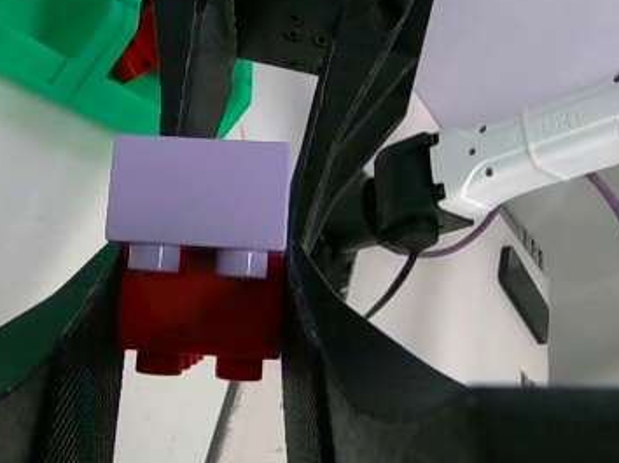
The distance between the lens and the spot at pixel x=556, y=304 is 131.8 cm.
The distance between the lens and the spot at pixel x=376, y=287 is 74.0 cm.
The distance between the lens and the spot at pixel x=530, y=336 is 104.8 cm.
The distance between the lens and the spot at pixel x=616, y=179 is 110.3 cm.
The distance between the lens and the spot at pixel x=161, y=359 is 12.3 cm.
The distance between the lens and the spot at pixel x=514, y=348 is 99.2 cm.
